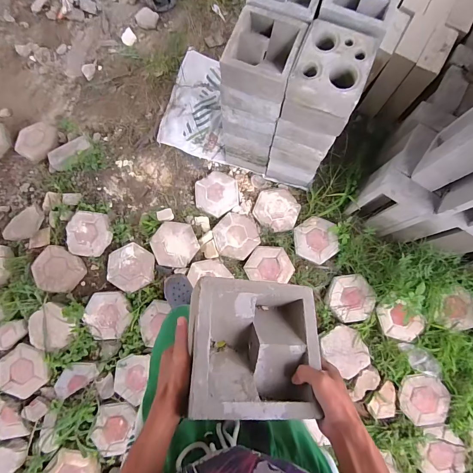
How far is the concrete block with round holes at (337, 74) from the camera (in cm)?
91.4
